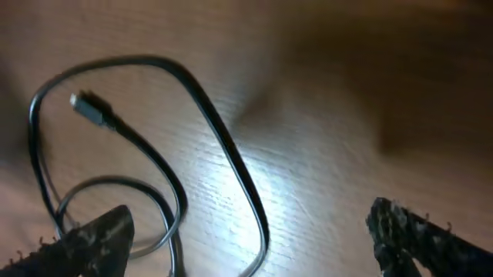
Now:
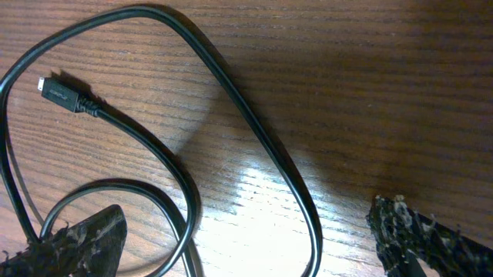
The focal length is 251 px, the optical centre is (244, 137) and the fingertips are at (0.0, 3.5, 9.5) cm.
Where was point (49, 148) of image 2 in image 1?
[72, 146]
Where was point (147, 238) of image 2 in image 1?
[144, 223]
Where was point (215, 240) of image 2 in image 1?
[194, 231]
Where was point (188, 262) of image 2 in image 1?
[172, 245]
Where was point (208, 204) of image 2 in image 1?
[192, 205]
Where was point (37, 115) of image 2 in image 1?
[66, 120]
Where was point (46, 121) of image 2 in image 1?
[73, 126]
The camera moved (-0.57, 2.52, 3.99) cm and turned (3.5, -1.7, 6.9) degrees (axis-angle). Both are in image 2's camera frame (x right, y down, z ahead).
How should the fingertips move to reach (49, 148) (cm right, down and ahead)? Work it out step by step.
Same point in image 1: (72, 146)
Lens distortion: small
Corrected for the turn = (72, 146) rotated by (-3.5, 1.7, -6.9) degrees = (85, 181)
Disparity in x = 85 − 49 = 36 px
Pixels from centre = 85 − 244 = -159 px
Depth = (focal length × move right − pixels from centre × move ahead) ÷ disparity = (251 × (-0.57) − (-159) × 3.99) ÷ 36 = (-143.07 − (-634.41)) ÷ 36 = 491.34 ÷ 36 = 13.6 cm
Right of the camera = (x − centre x) × depth ÷ focal length = (49 − 244) × 13.6 ÷ 251 = -10.6 cm
Down from the camera = (y − centre y) × depth ÷ focal length = (148 − 137) × 13.6 ÷ 251 = 0.6 cm
From the fingertips = (right, down, depth) − fingertips = (-10.6, 0.6, 13.6) − (0.0, 3.5, 9.5) = (-10.6, -2.9, 4.1) cm
Between the fingers? no
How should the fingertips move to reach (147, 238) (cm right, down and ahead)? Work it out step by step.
Same point in image 1: (144, 223)
Lens distortion: small
Corrected for the turn = (144, 223) rotated by (-3.5, 1.7, -6.9) degrees = (162, 251)
Disparity in x = 162 − 147 = 15 px
Pixels from centre = 162 − 244 = -82 px
Depth = (focal length × move right − pixels from centre × move ahead) ÷ disparity = (251 × (-0.57) − (-82) × 3.99) ÷ 15 = (-143.07 − (-327.18)) ÷ 15 = 184.11 ÷ 15 = 12.3 cm
Right of the camera = (x − centre x) × depth ÷ focal length = (147 − 244) × 12.3 ÷ 251 = -4.8 cm
Down from the camera = (y − centre y) × depth ÷ focal length = (238 − 137) × 12.3 ÷ 251 = 4.9 cm
From the fingertips = (right, down, depth) − fingertips = (-4.8, 4.9, 12.3) − (0.0, 3.5, 9.5) = (-4.8, 1.4, 2.8) cm
Between the fingers? no
